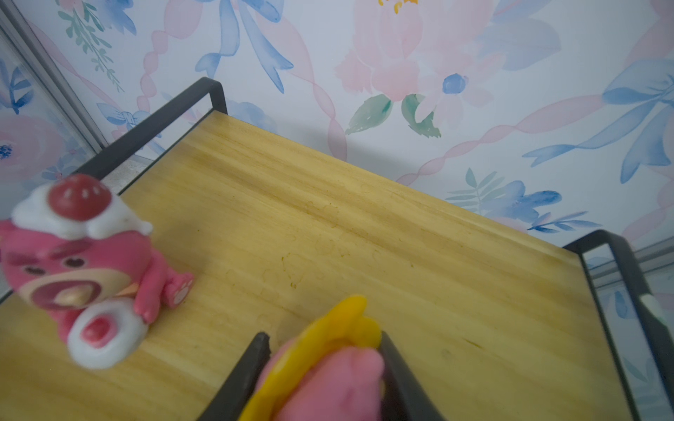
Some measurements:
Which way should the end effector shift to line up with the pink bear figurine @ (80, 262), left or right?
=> left
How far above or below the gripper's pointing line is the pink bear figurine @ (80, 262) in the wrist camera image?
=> 42mm up
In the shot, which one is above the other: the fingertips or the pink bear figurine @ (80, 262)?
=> the pink bear figurine @ (80, 262)
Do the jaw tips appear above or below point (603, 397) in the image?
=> above
